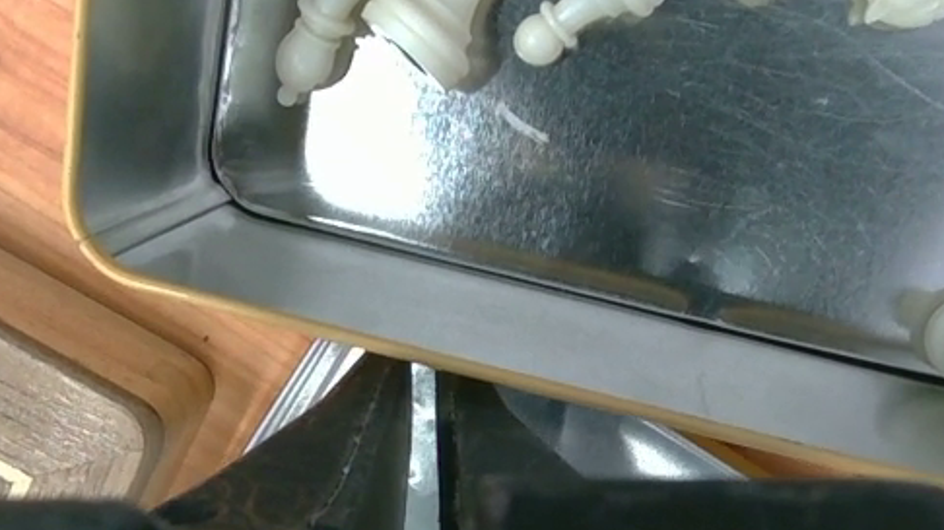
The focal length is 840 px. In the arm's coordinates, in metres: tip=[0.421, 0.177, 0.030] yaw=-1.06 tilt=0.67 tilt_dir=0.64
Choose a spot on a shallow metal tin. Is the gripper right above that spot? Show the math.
Shallow metal tin: pixel (649, 226)
Spot straight below the gripper: (432, 335)
Gap right in the picture ≈ 0.041 m
Gap up in the picture ≈ 0.022 m
Picture right, in the arm's axes = (cos(yaw), sin(yaw)) = (cos(-1.06), sin(-1.06)) = (0.489, -0.872)
Picture up, in the arm's axes = (-sin(yaw), cos(yaw)) = (0.872, 0.489)
Move = gap right × picture right + gap up × picture up = 0.041 × (0.489, -0.872) + 0.022 × (0.872, 0.489) = (0.039, -0.025) m
Goal = tip + move = (0.421, 0.177) + (0.039, -0.025) = (0.460, 0.152) m
Length of the move = √(0.039² + (-0.025)²) = 0.046 m
Lined up (within 0.02 m)? 0.046 ≥ 0.02, so no
